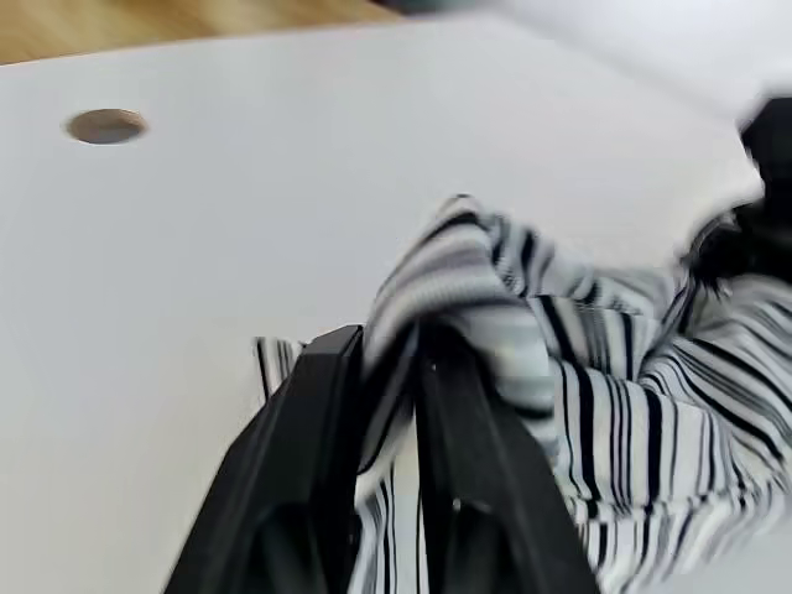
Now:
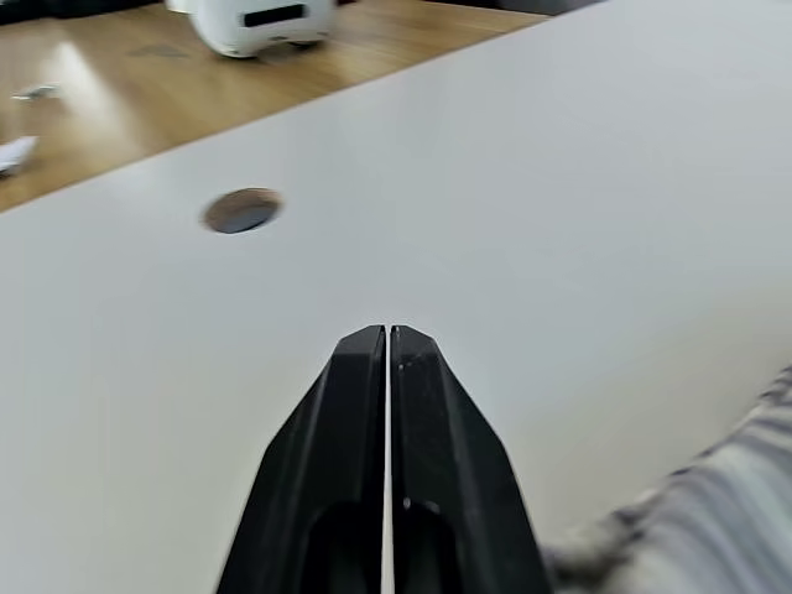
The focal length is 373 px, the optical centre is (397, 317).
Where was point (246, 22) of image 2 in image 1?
out of view
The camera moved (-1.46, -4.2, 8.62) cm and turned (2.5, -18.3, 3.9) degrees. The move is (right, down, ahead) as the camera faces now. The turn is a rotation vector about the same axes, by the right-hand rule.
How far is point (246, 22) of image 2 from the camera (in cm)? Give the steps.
Same point in image 1: out of view, so can't triangulate
Estimated depth ≈ 43.5 cm
